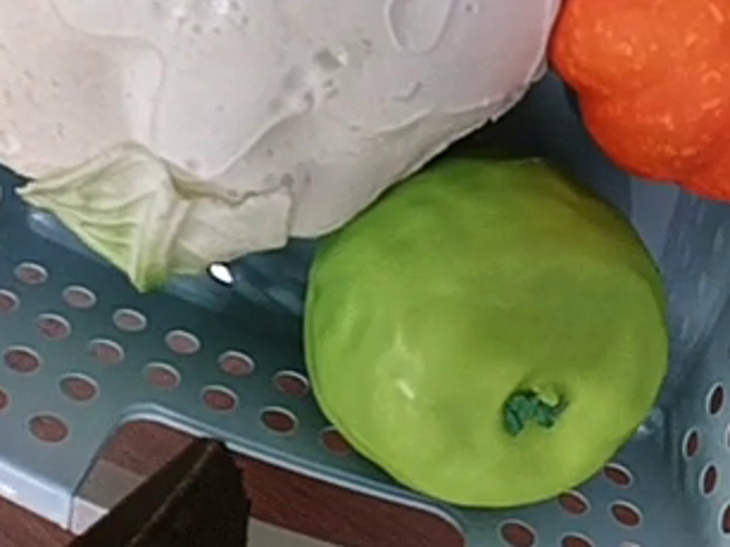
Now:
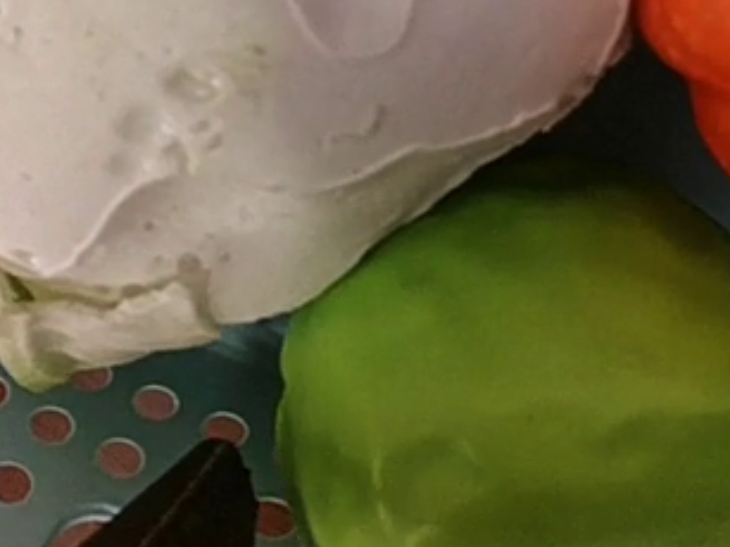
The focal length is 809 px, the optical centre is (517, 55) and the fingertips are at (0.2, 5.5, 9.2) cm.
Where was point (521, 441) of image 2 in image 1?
[489, 291]
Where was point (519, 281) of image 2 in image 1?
[484, 199]
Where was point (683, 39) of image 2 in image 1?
[577, 60]
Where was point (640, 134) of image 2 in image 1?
[550, 146]
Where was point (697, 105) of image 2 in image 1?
[583, 106]
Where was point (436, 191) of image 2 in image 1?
[428, 153]
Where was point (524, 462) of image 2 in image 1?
[491, 304]
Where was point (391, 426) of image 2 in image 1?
[407, 287]
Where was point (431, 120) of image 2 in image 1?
[442, 94]
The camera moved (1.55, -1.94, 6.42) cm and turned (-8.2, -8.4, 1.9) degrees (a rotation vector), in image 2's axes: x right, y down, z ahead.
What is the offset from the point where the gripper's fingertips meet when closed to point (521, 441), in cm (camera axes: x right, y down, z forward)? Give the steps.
Match in image 1: (489, 291)
Lens distortion: large, but it mostly cancels out here
Without the rotation = (489, 291) rotated by (8.2, 8.4, -1.9) degrees = (613, 169)
Disparity in y = 169 - 441 = -272 px
Pixels from centre = 169 - 55 = 114 px
Depth = (focal length * move down - pixels from centre * move ahead) / disparity = (809 * (-1.94) - 114 * 6.42) / (-272) = (-1569.46 - 731.88) / (-272) = -2301.34 / (-272) = 8.5 cm
Right of the camera ≈ 0.0 cm
Down from the camera ≈ 4.4 cm
Offset = (right, down, depth) - fingertips = (0.0, 4.4, 8.5) - (0.2, 5.5, 9.2) = (-0.2, -1.1, -0.7) cm
Between the fingers? maybe
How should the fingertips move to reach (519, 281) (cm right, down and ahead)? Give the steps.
Match in image 1: (484, 199)
Lens distortion: small
Without the rotation = (484, 199) rotated by (8.2, 8.4, -1.9) degrees = (606, 81)
Disparity in y = 81 - 281 = -200 px
Pixels from centre = 81 - 55 = 26 px
Depth = (focal length * move down - pixels from centre * move ahead) / disparity = (809 * (-1.94) - 26 * 6.42) / (-200) = (-1569.46 - 166.92) / (-200) = -1736.38 / (-200) = 8.7 cm
Right of the camera = (x - centre x) * depth / focal length = (519 - 517) * 8.7 / 809 = 0.0 cm
Down from the camera = (y - centre y) * depth / focal length = (281 - 55) * 8.7 / 809 = 2.4 cm
Offset = (right, down, depth) - fingertips = (0.0, 2.4, 8.7) - (0.2, 5.5, 9.2) = (-0.2, -3.1, -0.5) cm
Between the fingers? no
